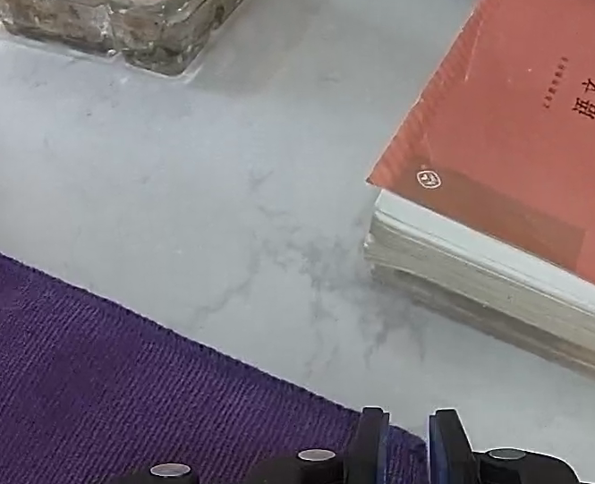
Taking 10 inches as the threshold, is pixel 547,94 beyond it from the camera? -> nope
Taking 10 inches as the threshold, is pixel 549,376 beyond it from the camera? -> nope
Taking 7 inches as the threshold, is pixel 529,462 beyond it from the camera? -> nope
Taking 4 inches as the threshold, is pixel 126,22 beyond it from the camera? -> yep
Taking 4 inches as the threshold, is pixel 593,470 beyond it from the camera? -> yep
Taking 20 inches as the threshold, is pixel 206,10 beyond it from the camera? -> nope
